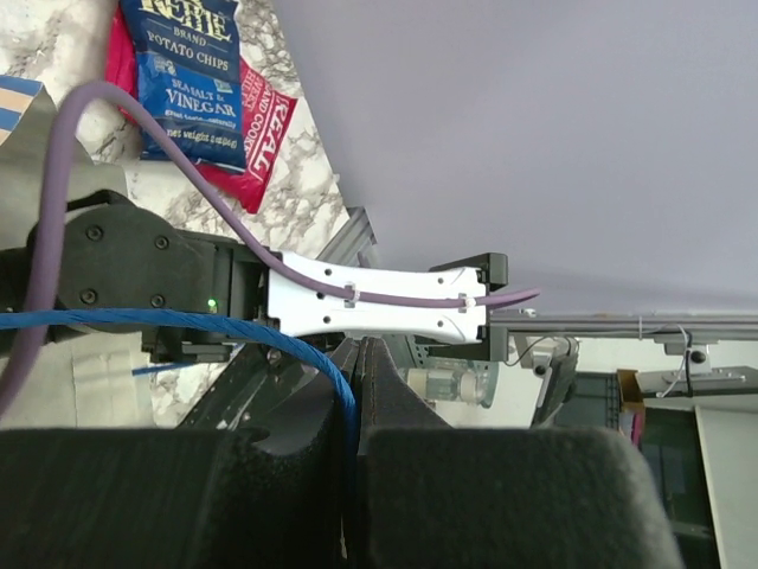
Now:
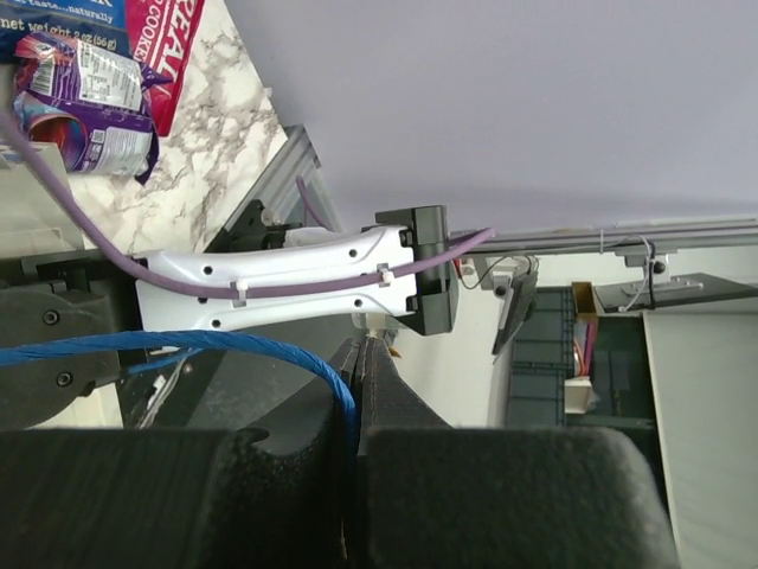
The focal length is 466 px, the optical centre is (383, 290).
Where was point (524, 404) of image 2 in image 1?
hidden
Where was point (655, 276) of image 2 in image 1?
[694, 365]
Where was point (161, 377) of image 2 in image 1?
[223, 422]
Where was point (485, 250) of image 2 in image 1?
[525, 329]
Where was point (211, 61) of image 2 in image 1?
[293, 153]
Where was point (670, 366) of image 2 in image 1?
[728, 469]
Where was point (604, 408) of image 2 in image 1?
hidden
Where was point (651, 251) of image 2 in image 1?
[688, 340]
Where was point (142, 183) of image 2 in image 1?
hidden
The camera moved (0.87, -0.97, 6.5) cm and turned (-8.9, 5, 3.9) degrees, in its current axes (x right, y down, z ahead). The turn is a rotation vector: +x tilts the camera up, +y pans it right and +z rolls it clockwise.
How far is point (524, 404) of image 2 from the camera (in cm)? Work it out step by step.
In image 1: hidden, so can't triangulate
Depth ≈ 249.8 cm
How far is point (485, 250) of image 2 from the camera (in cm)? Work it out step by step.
In image 1: (525, 329)
Lens distortion: small
Corrected for the turn = (525, 329) rotated by (8.9, -5, -3.9) degrees = (481, 248)
Parallax in x = 481 - 485 = -4 px, too small to triangulate
Depth ≈ 91.5 cm
